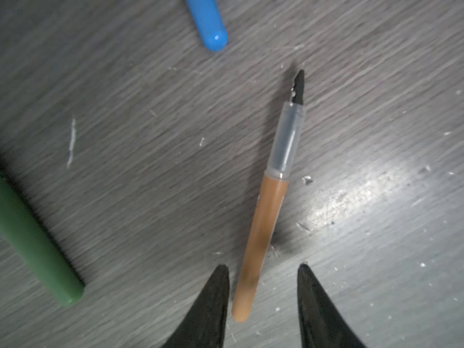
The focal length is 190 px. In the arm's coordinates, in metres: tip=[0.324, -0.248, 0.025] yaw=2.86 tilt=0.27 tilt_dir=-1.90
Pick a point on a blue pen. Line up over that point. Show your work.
Blue pen: pixel (210, 27)
Going straight down, the gripper lands at: (259, 277)
Error right in the image ≈ -0.018 m
Error up in the image ≈ 0.103 m
Image right, in the arm's axes = (cos(yaw), sin(yaw)) = (cos(2.86), sin(2.86)) = (-0.961, 0.278)
Image up, in the arm's axes = (-sin(yaw), cos(yaw)) = (-0.278, -0.961)
Move = error right * image right + error up * image up = -0.018 * (-0.961, 0.278) + 0.103 * (-0.278, -0.961) = (-0.011, -0.104) m
Goal = tip + move = (0.324, -0.248) + (-0.011, -0.104) = (0.313, -0.352) m
Distance to move = sqrt((-0.011)^2 + (-0.104)^2) = 0.105 m
Already lined up (within 0.02 m)? 0.105 >= 0.02, so no
